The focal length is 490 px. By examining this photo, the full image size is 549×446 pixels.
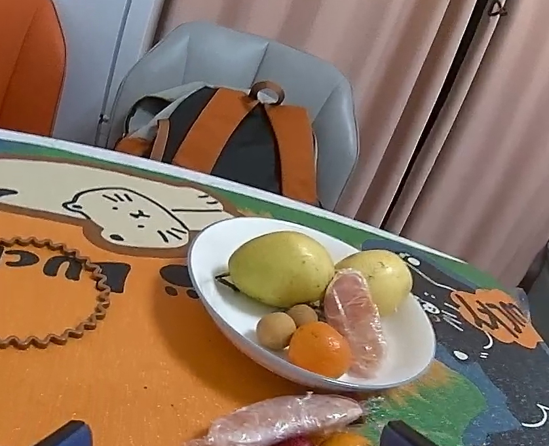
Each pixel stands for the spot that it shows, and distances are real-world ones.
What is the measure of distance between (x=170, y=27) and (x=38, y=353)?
4.666ft

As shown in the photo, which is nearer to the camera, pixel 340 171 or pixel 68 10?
pixel 340 171

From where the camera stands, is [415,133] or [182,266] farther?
[415,133]

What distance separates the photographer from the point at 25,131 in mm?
960

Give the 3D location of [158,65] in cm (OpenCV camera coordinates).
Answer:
(-21.6, -31.3, 89.8)

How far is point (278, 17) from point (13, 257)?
139.1cm

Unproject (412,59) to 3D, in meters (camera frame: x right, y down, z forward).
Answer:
(0.475, -0.576, 1.579)

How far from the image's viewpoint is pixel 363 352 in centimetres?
34.3

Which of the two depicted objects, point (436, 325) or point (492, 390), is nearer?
point (492, 390)

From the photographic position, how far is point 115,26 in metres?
1.039

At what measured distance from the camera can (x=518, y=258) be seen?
2.046 m

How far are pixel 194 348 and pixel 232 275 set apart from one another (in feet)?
0.231

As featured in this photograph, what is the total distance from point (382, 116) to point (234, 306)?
144.5 cm

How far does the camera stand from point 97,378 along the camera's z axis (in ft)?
0.883

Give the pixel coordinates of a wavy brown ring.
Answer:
(14, 294)

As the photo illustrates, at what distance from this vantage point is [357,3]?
1.502 metres

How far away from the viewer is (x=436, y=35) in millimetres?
1554

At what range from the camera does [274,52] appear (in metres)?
0.989
